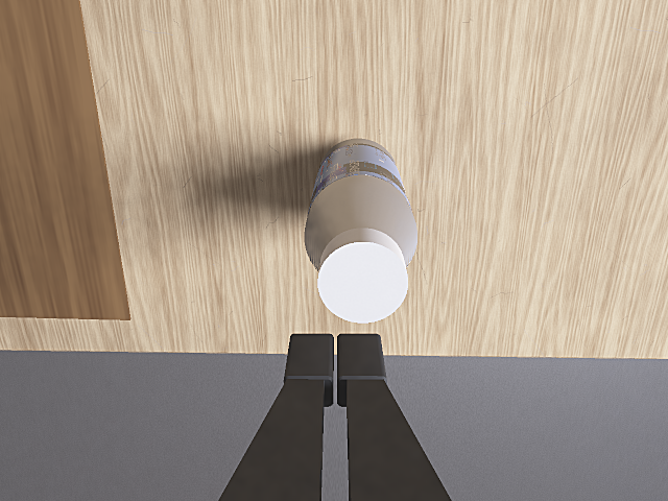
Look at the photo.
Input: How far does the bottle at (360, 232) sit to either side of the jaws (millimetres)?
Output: 8 millimeters right
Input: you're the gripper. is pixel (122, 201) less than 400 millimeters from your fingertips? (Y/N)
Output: Y
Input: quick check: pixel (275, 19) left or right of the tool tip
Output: Left
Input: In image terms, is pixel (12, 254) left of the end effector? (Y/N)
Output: Y
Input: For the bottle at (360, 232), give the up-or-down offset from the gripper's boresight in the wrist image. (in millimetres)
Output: 11 millimeters up
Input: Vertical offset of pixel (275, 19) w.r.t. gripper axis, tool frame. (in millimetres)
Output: 79 millimeters up
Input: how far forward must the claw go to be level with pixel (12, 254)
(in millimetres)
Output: 182 millimeters
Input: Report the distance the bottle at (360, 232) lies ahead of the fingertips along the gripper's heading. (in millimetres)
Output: 52 millimeters
